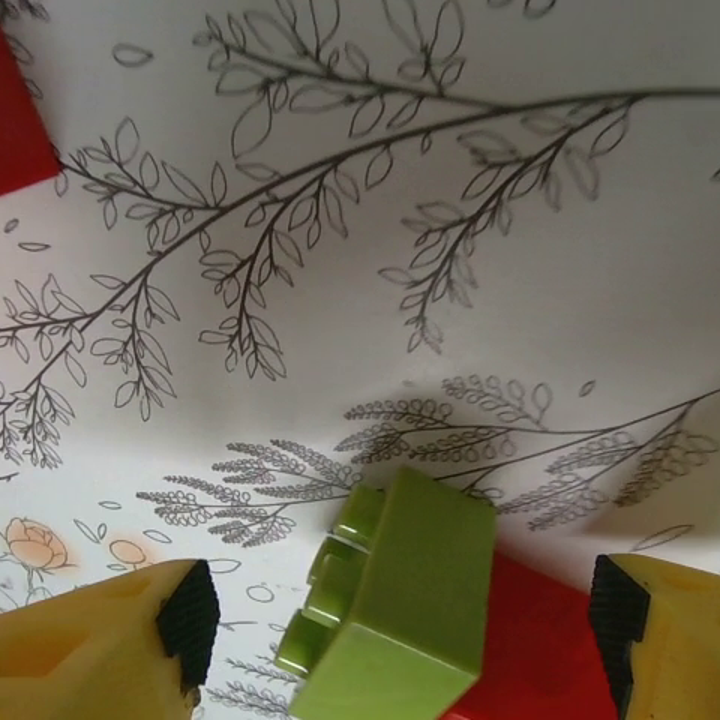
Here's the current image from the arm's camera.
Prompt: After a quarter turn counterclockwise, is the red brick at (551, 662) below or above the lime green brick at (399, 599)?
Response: above

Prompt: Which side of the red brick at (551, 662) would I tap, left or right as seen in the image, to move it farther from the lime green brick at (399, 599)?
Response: left

